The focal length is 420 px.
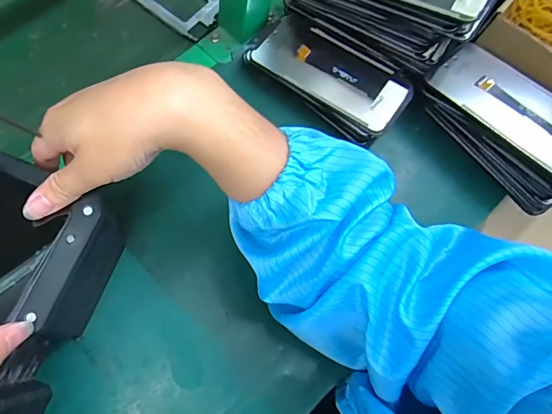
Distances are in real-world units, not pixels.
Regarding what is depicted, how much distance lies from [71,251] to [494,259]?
26.8 centimetres

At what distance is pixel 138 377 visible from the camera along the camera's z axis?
350mm

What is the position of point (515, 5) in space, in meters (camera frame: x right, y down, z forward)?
(0.240, -0.207, 0.468)

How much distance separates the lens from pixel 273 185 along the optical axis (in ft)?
0.87

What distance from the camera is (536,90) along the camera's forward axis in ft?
1.39

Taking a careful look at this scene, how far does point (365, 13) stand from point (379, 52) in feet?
0.14

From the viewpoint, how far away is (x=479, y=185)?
1.549ft

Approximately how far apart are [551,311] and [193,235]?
0.27 metres

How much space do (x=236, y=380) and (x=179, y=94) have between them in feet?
0.81

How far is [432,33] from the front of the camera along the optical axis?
42.5 cm

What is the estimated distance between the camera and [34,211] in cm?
26.3

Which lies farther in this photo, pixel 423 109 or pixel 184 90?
pixel 423 109

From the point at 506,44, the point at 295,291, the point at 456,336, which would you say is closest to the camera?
the point at 456,336

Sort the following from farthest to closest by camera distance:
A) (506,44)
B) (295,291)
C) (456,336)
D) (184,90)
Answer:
1. (506,44)
2. (295,291)
3. (456,336)
4. (184,90)

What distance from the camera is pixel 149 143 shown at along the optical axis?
24.0cm

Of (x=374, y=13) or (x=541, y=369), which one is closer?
(x=541, y=369)

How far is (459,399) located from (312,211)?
0.13 meters

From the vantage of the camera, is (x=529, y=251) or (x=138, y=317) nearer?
(x=529, y=251)

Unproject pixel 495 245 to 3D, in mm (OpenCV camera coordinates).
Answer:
(136, 24, 296)

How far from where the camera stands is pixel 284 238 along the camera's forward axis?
290 mm

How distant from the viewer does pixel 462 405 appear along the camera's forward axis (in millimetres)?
259

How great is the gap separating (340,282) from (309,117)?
0.741 ft

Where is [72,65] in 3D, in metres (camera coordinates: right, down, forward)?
(-0.236, -0.164, 0.455)
